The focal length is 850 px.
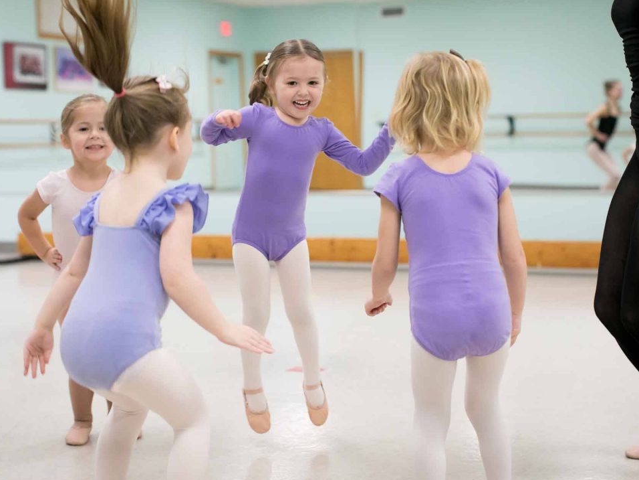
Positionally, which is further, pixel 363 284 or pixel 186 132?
pixel 363 284

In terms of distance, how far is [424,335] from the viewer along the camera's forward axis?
2.02 meters

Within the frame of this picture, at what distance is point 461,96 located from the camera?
2085 millimetres

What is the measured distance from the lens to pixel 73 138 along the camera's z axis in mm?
2869

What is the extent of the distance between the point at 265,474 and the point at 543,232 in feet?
17.0

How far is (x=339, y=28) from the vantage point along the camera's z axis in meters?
8.70

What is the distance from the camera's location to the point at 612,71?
343 inches

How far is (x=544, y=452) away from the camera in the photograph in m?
2.76

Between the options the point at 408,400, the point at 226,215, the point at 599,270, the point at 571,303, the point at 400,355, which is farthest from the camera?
the point at 226,215

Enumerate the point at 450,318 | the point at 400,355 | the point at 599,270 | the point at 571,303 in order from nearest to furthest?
1. the point at 450,318
2. the point at 599,270
3. the point at 400,355
4. the point at 571,303

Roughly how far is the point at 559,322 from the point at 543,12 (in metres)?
5.02

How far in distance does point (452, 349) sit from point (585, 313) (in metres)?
3.29

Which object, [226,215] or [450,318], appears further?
[226,215]

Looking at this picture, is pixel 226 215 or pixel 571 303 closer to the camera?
pixel 571 303

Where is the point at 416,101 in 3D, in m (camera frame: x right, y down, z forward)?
(0.24, -0.34, 2.11)

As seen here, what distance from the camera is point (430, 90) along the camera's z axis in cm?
208

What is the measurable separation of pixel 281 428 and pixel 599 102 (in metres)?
6.88

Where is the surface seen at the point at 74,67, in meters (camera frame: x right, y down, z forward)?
(-2.56, -1.79, 8.86)

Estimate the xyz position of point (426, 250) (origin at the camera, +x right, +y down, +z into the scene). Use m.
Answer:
(0.26, 0.03, 2.07)

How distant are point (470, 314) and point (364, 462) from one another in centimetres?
89

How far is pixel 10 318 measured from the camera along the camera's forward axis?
5.05 metres

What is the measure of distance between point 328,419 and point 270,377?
61cm

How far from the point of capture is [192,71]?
9413mm
